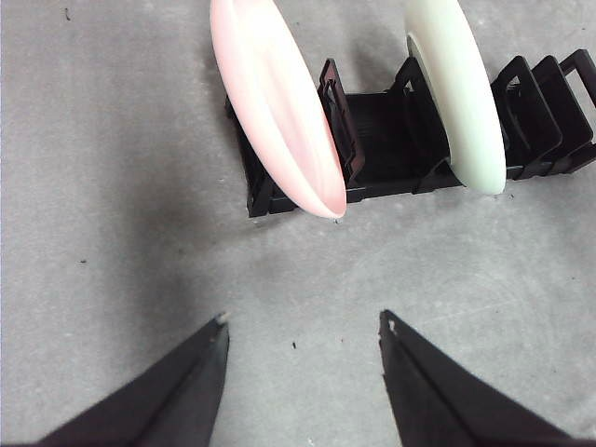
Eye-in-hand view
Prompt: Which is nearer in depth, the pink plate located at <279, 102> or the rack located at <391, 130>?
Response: The pink plate

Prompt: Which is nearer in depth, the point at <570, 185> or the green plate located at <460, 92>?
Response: The green plate located at <460, 92>

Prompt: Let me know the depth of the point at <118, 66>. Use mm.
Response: ~404 millimeters

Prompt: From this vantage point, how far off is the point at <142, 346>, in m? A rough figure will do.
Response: ~0.32 meters

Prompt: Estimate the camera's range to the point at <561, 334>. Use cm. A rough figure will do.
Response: ~43 centimeters

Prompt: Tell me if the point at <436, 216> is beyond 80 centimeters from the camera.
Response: No

